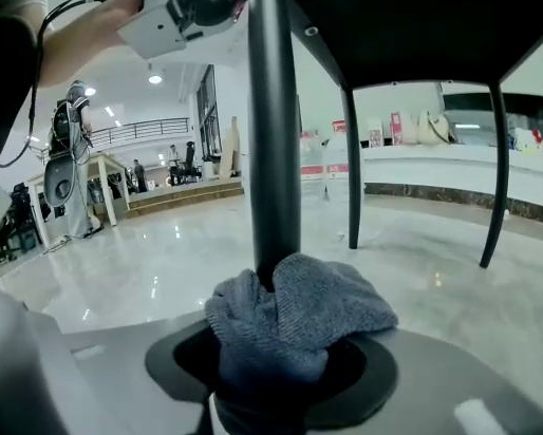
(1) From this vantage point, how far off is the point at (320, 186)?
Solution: 121.9 cm, roughly.
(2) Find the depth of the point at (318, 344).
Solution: I'd estimate 6.1 cm.
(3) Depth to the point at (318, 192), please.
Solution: Looks like 124.2 cm.
